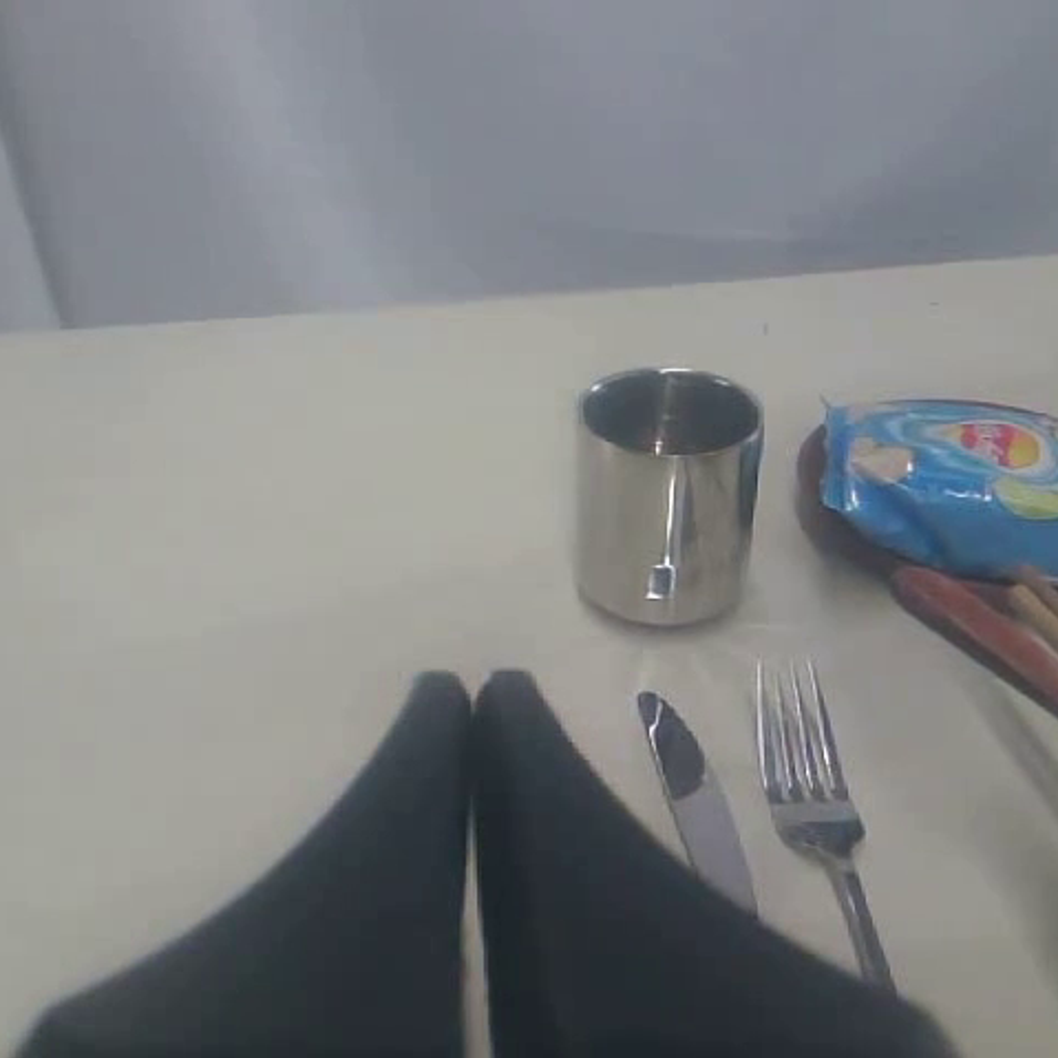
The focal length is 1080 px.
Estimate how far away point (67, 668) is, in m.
0.42
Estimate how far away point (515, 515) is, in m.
0.49
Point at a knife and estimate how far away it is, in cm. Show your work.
Pixel: (696, 794)
Endpoints: (670, 812), (721, 793)
Size in pixels = √((721 - 670)² + (812 - 793)²) = 54 px
True size ≈ 1.8 cm
Distance = focal length × true size / size in pixels = 1080 × 1.8 / 54 = 36.0 cm
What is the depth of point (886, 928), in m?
0.30
